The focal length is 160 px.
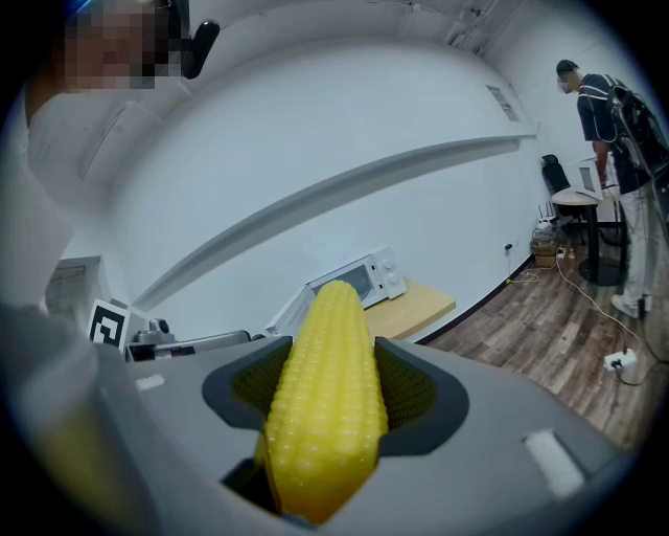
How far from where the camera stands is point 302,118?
0.879m

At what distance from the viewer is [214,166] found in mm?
898

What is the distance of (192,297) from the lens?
115.3 centimetres

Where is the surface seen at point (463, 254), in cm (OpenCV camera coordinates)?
(113.1, -7.7, 114.8)

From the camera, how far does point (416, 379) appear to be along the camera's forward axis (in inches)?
2.44

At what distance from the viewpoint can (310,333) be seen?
11.0 cm

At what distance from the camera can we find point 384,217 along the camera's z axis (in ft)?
3.630

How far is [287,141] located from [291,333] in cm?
115.0

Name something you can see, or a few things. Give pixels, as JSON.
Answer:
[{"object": "yellow corn cob", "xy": [326, 392]}]

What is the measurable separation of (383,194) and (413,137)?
19.58 inches

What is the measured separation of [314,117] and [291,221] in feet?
2.569

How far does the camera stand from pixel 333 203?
1093 millimetres

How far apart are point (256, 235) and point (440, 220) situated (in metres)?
1.456

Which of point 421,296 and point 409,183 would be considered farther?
point 409,183

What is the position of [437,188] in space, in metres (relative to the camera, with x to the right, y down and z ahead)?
(0.852, -0.615, 1.090)

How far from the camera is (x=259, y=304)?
1157 millimetres

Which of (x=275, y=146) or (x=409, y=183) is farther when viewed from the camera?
(x=409, y=183)

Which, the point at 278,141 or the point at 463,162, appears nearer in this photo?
the point at 278,141
